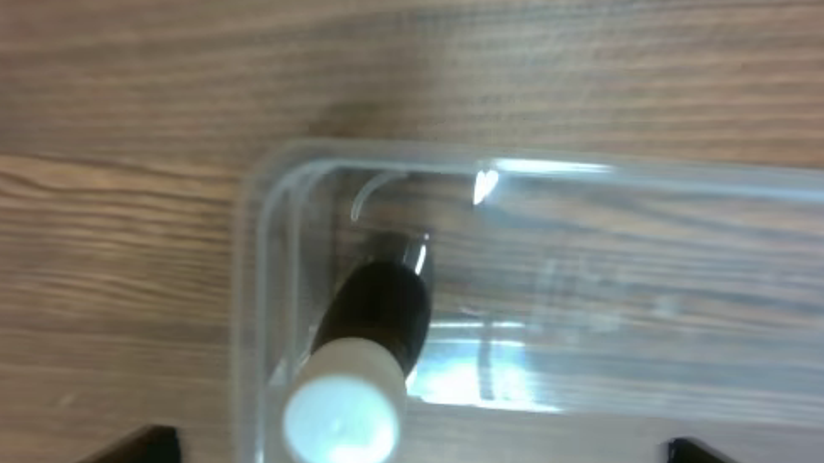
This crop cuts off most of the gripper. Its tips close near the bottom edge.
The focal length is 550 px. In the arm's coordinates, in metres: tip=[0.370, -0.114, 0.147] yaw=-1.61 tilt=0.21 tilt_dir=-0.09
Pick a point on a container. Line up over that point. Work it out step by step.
Container: pixel (711, 303)
Going straight down, the gripper lands at: (413, 257)
Offset right in the picture ≈ 0.134 m
Offset up in the picture ≈ -0.020 m
Picture right, in the arm's axes = (cos(yaw), sin(yaw)) = (cos(-1.61), sin(-1.61)) = (-0.039, -0.999)
Picture up, in the arm's axes = (-sin(yaw), cos(yaw)) = (0.999, -0.039)
Move = offset right · picture right + offset up · picture up = 0.134 · (-0.039, -0.999) + (-0.020) · (0.999, -0.039) = (-0.025, -0.133) m
Goal = tip + move = (0.370, -0.114) + (-0.025, -0.133) = (0.345, -0.247) m
Distance to move = √((-0.025)² + (-0.133)²) = 0.135 m
Lined up to begin with (within 0.02 m)? 0.135 ≥ 0.02, so no
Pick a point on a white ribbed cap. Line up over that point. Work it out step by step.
White ribbed cap: pixel (346, 397)
Going straight down, the gripper lands at: (413, 257)
Offset right in the picture ≈ -0.016 m
Offset up in the picture ≈ -0.006 m
Picture right, in the arm's axes = (cos(yaw), sin(yaw)) = (cos(-1.61), sin(-1.61)) = (-0.039, -0.999)
Picture up, in the arm's axes = (-sin(yaw), cos(yaw)) = (0.999, -0.039)
Move = offset right · picture right + offset up · picture up = -0.016 · (-0.039, -0.999) + (-0.006) · (0.999, -0.039) = (-0.005, 0.016) m
Goal = tip + move = (0.370, -0.114) + (-0.005, 0.016) = (0.365, -0.098) m
Distance to move = √((-0.005)² + 0.016²) = 0.017 m
Lined up to begin with (within 0.02 m)? 0.017 < 0.02, so yes
